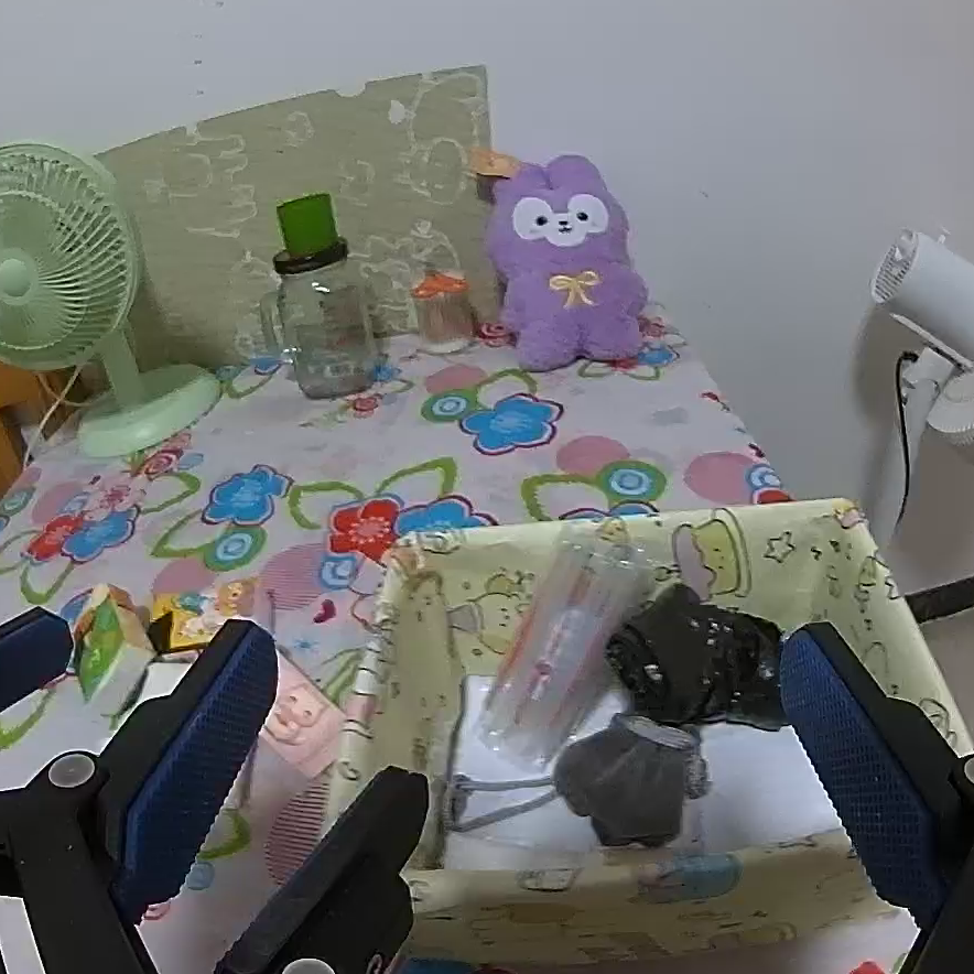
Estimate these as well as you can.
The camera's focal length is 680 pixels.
When adding a border on one side to centre the green fan, which side is left without a border, left or right? Right.
Would someone who claims the green fan lies right of the image centre be mistaken? Yes.
